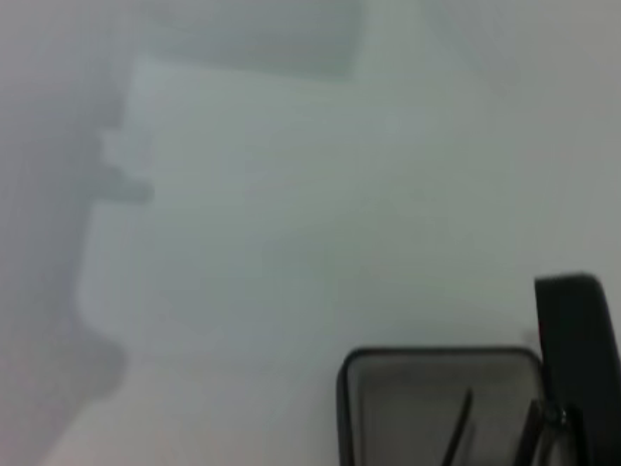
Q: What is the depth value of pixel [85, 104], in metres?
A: 0.319m.
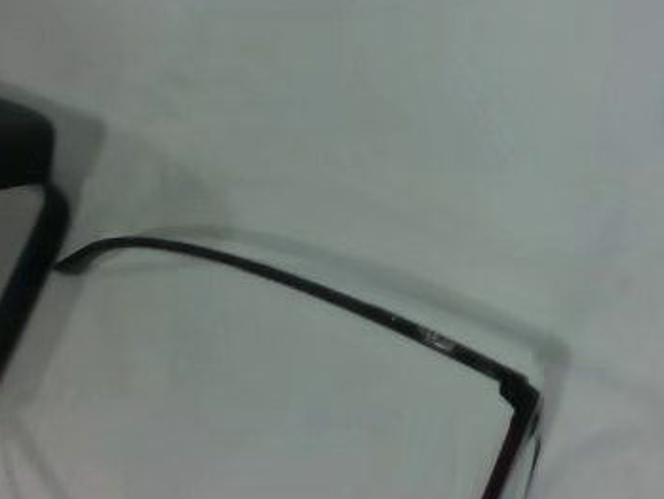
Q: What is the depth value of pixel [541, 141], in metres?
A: 0.304m.
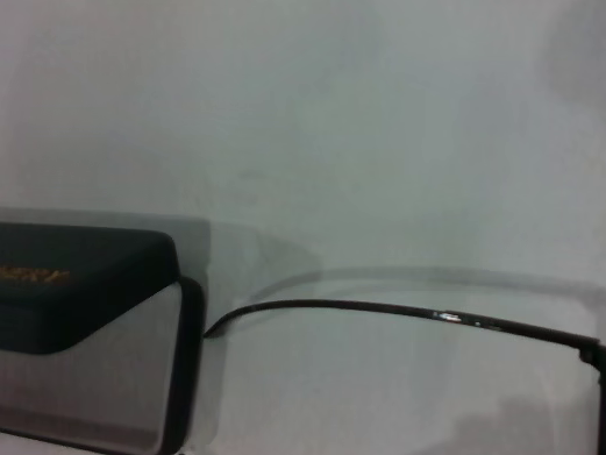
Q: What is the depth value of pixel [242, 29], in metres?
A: 0.290m.
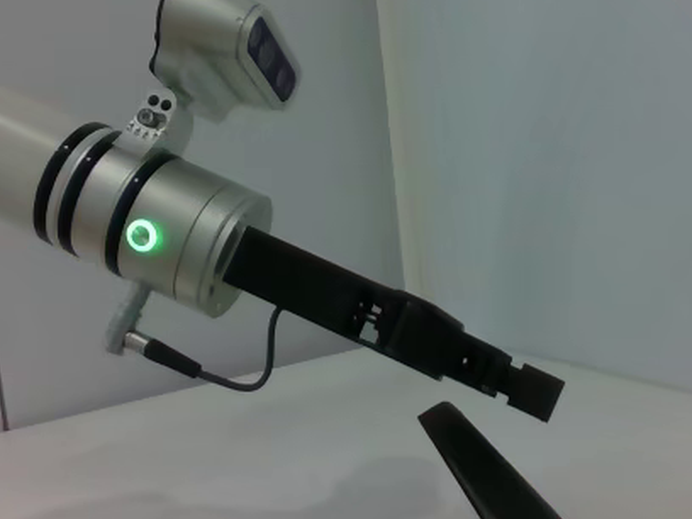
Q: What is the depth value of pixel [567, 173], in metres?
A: 0.774m.
